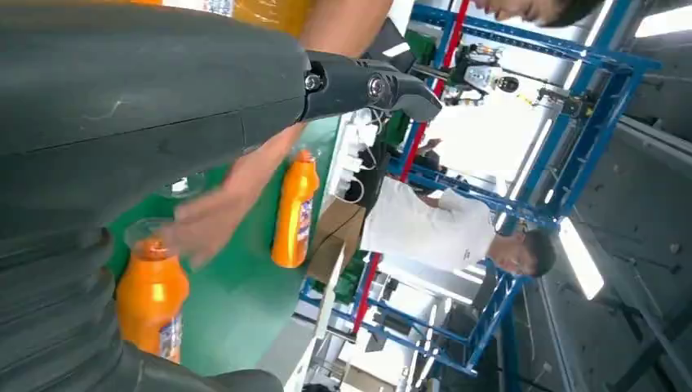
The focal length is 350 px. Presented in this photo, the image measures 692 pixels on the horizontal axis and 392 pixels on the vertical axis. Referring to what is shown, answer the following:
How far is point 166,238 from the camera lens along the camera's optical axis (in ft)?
1.255

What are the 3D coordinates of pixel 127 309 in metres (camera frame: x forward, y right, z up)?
(0.380, -0.246, -0.122)

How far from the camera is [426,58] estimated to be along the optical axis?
235.4 cm

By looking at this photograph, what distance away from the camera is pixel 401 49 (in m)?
0.990

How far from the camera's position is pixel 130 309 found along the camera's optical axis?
14.98 inches

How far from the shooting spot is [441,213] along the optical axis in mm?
1551

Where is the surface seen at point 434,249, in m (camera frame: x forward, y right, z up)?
(1.562, 0.369, -0.230)

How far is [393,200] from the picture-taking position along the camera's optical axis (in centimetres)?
154.4

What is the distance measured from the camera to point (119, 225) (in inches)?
14.38

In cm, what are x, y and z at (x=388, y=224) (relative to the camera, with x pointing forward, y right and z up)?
(154.6, 15.9, -11.5)

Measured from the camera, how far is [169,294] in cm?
39.8

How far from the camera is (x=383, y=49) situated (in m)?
0.941
